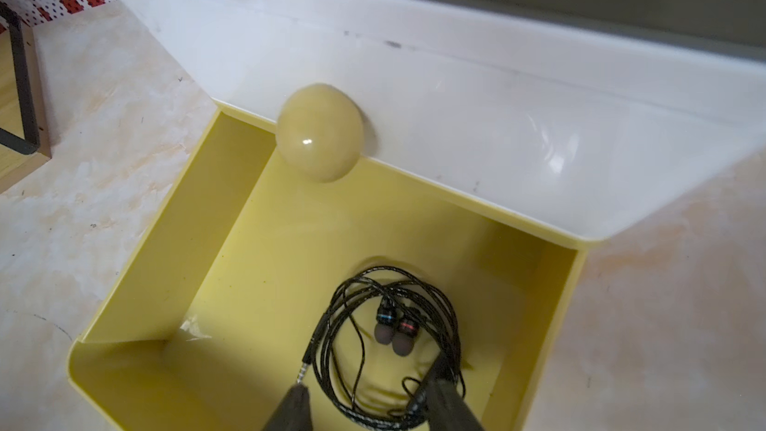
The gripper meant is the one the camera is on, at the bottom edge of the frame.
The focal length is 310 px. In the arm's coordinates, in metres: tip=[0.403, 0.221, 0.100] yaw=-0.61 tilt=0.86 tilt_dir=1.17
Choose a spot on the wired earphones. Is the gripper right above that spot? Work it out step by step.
Wired earphones: pixel (393, 338)
Spot straight below the gripper: (402, 389)
Gap right in the image: about -0.002 m
Gap up in the image: about 0.023 m
Image right, in the arm's axes = (cos(yaw), sin(yaw)) = (cos(-0.61), sin(-0.61)) = (0.820, -0.573)
Image up, in the arm's axes = (-sin(yaw), cos(yaw)) = (0.573, 0.820)
Move = gap right * image right + gap up * image up = -0.002 * (0.820, -0.573) + 0.023 * (0.573, 0.820) = (0.012, 0.020) m
Target = tip + move = (0.403, 0.221) + (0.012, 0.020) = (0.415, 0.241) m
Length of the move = sqrt(0.012^2 + 0.020^2) = 0.023 m
Lined up (within 0.02 m)? 0.023 >= 0.02, so no
